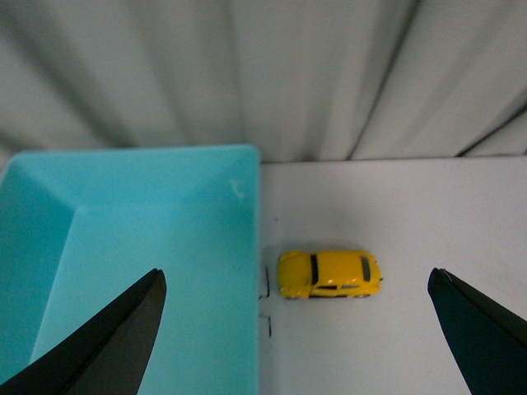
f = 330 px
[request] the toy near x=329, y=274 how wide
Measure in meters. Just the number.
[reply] 0.046
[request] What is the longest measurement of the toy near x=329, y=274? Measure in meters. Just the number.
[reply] 0.102
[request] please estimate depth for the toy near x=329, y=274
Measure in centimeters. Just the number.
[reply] 30.9
